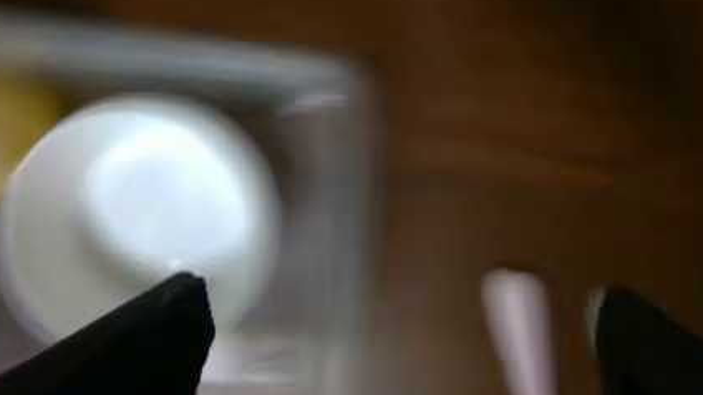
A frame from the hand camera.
Laterally, the white bowl at (138,228) lies away from the gripper tips by one hundred forty millimetres left.
The forward offset of the white bowl at (138,228) from the gripper's fingertips along the gripper's pointing direction is one hundred sixty-seven millimetres.
